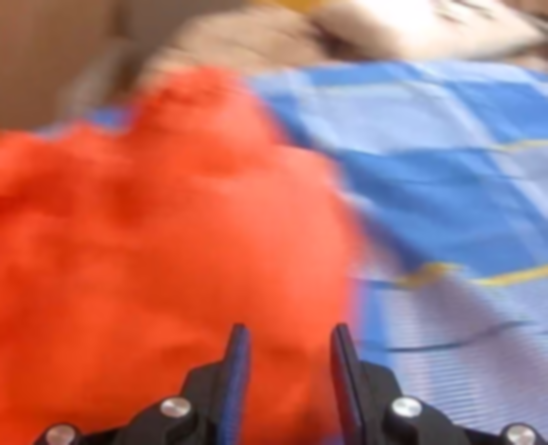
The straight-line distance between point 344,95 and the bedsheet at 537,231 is 0.27 m.
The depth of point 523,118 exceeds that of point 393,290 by 0.15 m.
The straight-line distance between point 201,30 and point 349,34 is 0.34 m.
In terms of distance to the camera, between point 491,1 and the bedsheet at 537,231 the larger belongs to point 491,1.
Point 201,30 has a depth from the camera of 0.81 m.
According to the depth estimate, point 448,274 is 0.22 m from the camera.
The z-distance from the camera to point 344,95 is 0.43 m.
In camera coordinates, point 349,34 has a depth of 0.74 m.
